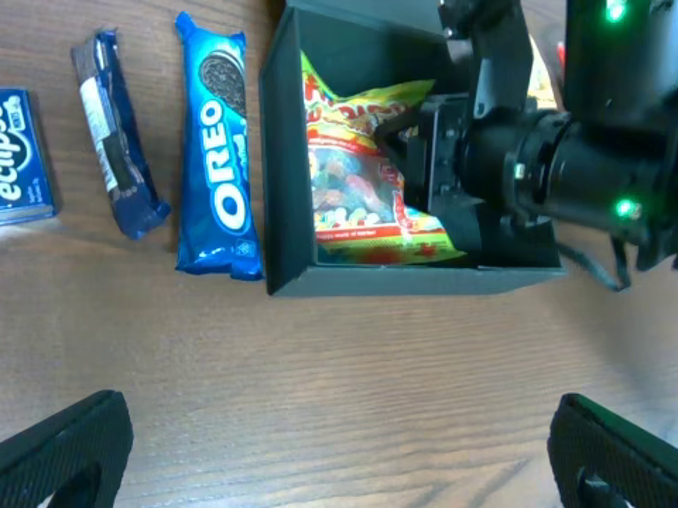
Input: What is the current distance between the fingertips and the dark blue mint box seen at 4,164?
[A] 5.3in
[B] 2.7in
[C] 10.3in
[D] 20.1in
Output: C
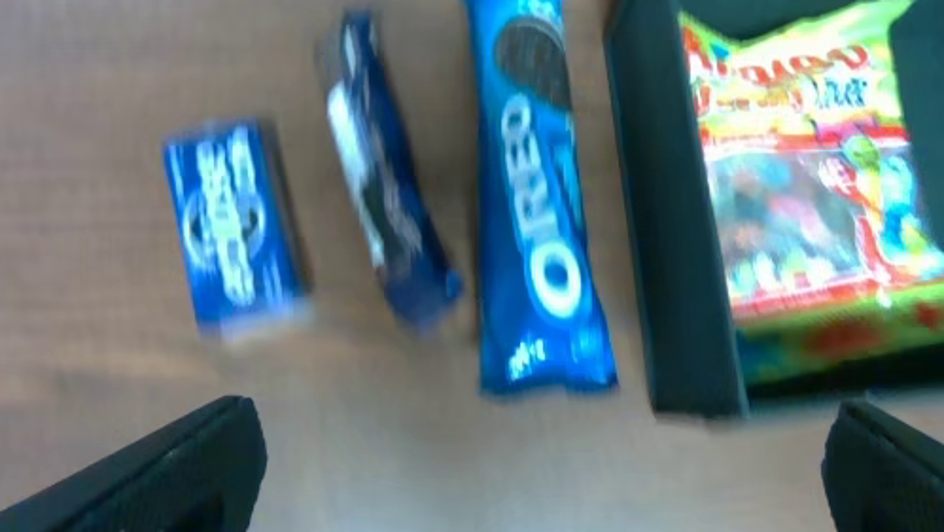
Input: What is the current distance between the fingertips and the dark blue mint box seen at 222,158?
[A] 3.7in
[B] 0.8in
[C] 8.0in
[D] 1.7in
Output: C
